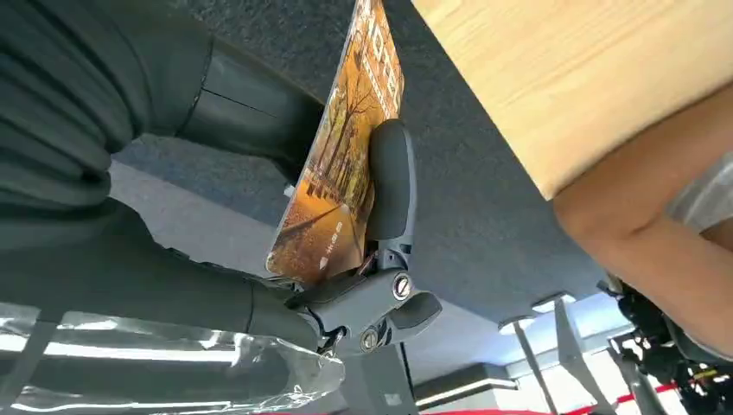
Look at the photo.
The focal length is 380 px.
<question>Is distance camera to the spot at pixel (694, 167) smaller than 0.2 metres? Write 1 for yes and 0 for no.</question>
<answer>0</answer>
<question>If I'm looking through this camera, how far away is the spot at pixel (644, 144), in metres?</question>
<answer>0.456 metres.</answer>
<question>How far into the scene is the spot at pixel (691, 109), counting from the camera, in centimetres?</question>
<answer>43.9 centimetres.</answer>
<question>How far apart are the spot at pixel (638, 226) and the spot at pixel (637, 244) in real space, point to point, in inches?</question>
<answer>1.0 inches.</answer>
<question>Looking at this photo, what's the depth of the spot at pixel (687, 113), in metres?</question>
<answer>0.439 metres.</answer>
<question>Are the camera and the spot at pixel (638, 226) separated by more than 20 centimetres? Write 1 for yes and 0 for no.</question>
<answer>1</answer>
